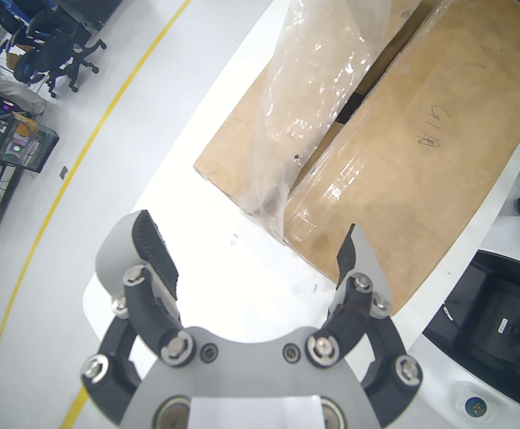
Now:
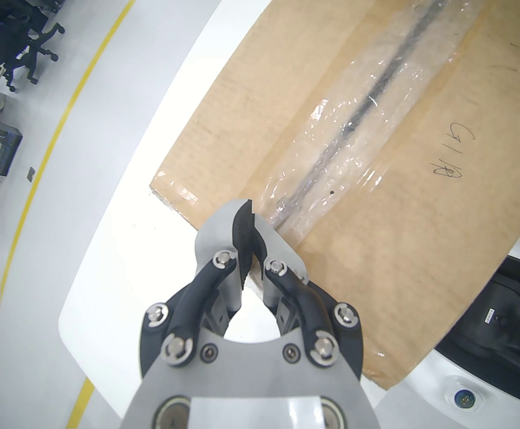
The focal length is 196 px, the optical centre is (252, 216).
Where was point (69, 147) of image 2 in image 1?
[102, 150]
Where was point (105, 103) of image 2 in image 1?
[139, 113]
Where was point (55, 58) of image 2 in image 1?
[96, 70]
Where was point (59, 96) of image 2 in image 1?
[97, 104]
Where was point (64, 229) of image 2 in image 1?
[88, 224]
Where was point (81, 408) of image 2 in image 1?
[80, 402]
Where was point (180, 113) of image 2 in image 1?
[215, 114]
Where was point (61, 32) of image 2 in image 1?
[103, 48]
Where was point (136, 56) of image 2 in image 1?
[171, 73]
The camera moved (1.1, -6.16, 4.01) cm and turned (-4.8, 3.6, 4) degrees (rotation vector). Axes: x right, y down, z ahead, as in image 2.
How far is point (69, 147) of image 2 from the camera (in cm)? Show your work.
In image 1: (102, 150)
Lens distortion: too large to triangulate
Depth by eye ~ 142.1 cm
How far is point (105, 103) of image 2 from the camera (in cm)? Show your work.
In image 1: (139, 113)
Lens distortion: too large to triangulate
Depth by eye ~ 136.2 cm
